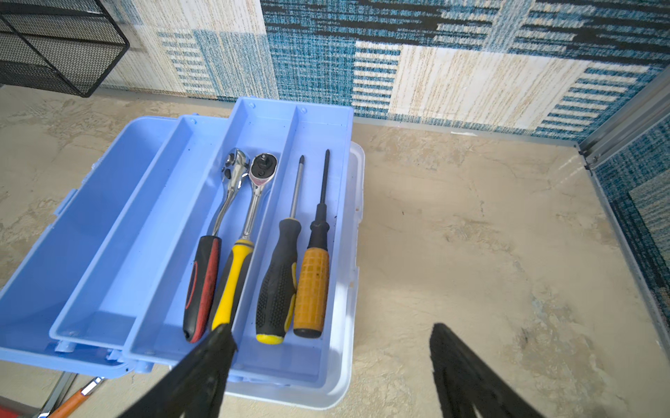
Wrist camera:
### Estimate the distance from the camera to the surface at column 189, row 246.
18.9 cm.

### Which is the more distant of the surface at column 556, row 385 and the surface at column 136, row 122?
The surface at column 136, row 122, it's more distant.

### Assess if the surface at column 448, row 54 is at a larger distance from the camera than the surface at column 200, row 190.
Yes.

